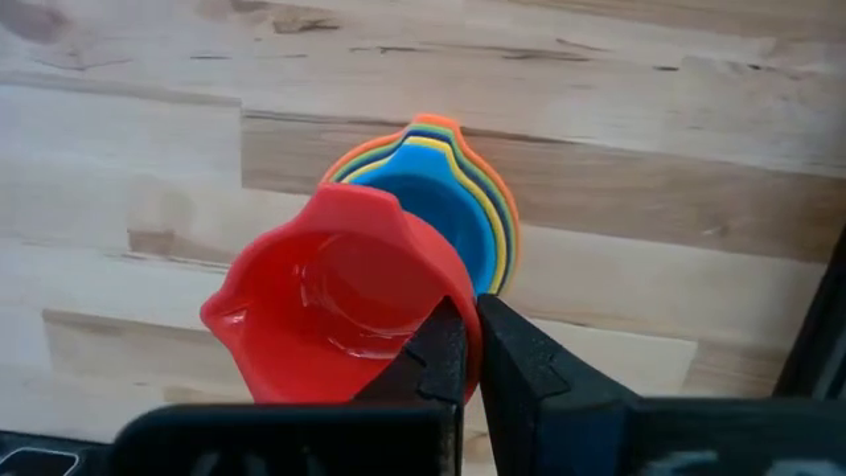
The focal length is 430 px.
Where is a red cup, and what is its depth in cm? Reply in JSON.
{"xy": [339, 282], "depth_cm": 12.5}
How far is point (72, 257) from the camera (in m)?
0.24
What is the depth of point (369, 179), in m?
0.15
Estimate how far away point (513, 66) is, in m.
0.20
